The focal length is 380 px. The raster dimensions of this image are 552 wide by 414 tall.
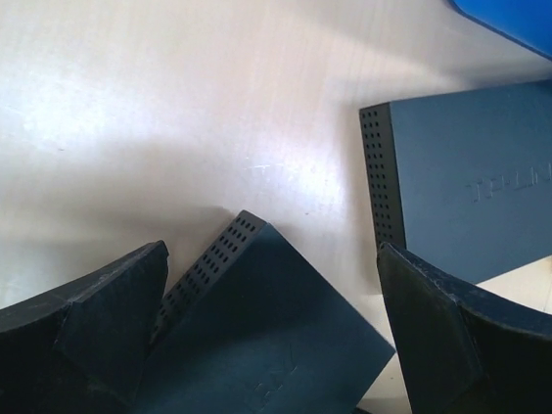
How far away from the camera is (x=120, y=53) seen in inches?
5.76

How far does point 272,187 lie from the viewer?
0.574 ft

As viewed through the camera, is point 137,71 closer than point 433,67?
Yes

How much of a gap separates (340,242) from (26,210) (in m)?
0.133

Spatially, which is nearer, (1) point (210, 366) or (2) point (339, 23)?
(1) point (210, 366)

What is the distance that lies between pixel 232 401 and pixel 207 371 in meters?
0.017

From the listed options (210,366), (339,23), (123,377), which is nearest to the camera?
(123,377)

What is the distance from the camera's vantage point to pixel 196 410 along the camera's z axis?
5.44 inches

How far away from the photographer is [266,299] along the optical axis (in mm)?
142

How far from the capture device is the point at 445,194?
0.592 feet

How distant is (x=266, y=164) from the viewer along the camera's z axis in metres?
0.173

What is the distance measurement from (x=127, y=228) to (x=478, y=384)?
131 mm

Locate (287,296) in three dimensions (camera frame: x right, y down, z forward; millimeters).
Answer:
(4, 34, 145)

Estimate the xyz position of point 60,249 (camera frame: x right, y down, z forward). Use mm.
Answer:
(-82, 16, 147)

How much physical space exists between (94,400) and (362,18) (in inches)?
7.23

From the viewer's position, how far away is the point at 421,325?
0.339ft

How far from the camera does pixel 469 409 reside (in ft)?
0.251

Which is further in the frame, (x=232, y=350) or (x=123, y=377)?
(x=232, y=350)

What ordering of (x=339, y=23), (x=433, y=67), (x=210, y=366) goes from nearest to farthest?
(x=210, y=366), (x=339, y=23), (x=433, y=67)

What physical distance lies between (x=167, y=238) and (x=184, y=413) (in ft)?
0.218

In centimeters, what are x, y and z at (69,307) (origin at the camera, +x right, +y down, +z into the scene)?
(-4.6, 2.2, 8.6)

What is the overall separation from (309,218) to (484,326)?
11.6 cm

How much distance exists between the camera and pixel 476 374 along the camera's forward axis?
0.240 ft
